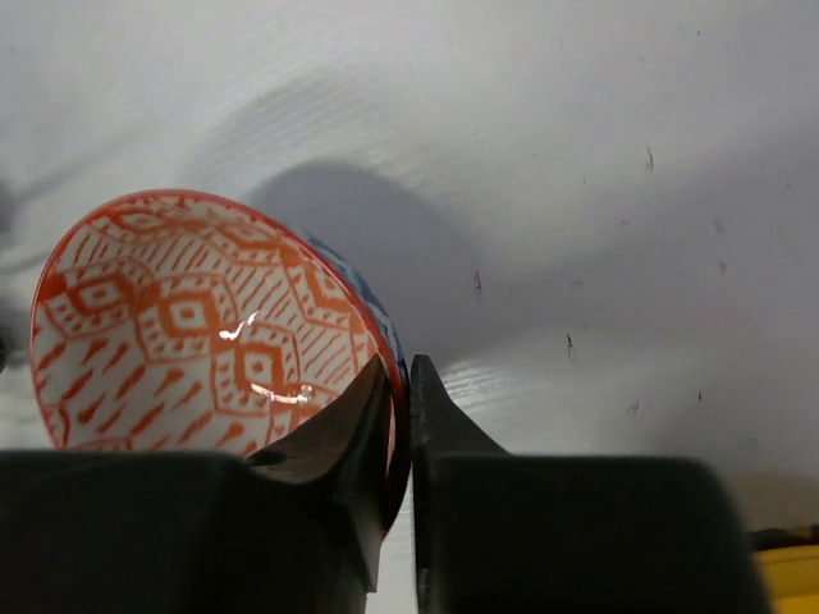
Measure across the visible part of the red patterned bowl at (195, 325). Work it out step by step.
True span ≈ 10.2 cm
Edge pixels: (32, 316), (390, 328)
Span in pixels = sqrt((390 - 32)^2 + (328 - 316)^2) = 358 px
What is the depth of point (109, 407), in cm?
15.7
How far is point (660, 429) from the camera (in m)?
0.163
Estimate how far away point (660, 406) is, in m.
0.161
